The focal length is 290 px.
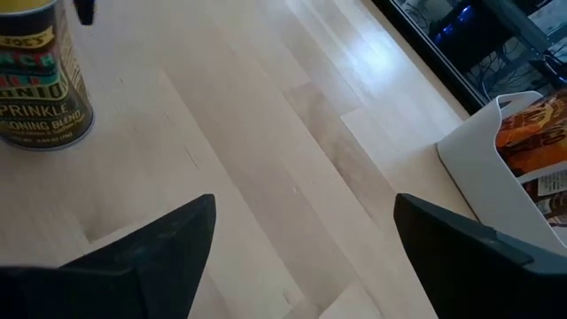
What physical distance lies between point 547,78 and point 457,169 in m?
3.056

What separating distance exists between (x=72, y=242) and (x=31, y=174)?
48 mm

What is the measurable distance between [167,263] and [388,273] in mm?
211

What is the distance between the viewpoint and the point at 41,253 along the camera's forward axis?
15.1 centimetres

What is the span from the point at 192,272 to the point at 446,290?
7.7 cm

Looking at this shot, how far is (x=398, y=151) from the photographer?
314 mm

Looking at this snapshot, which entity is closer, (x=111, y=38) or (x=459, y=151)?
(x=111, y=38)

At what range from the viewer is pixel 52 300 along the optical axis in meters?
0.040

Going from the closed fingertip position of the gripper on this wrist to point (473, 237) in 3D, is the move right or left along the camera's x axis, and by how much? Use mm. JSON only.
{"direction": "right", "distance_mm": 39}

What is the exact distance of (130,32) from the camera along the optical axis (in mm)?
242

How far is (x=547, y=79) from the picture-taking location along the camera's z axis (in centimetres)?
244.5

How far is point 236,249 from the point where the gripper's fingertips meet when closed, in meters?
0.103

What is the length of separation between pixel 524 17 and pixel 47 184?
9.797 ft

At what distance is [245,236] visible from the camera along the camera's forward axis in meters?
0.201

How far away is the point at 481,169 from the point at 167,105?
317 mm

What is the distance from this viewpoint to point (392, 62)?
1.315 feet

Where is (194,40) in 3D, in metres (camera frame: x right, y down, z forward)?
(-0.080, -0.112, 0.267)

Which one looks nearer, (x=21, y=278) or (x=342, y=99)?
(x=21, y=278)

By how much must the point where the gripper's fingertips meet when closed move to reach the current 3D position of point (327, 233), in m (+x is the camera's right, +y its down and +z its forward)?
(0.027, 0.040, 0.119)

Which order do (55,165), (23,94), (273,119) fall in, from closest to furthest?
(23,94), (55,165), (273,119)

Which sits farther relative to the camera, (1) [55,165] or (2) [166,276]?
(1) [55,165]

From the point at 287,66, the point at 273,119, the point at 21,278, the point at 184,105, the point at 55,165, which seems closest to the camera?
the point at 21,278

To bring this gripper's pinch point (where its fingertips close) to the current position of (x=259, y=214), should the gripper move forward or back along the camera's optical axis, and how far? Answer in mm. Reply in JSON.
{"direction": "forward", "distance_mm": 103}

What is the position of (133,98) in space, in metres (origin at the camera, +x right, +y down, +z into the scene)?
(-0.111, -0.046, 0.215)

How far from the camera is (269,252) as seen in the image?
202 mm

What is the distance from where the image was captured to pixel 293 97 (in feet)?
0.938

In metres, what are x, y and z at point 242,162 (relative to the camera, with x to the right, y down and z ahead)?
(-0.030, 0.002, 0.227)
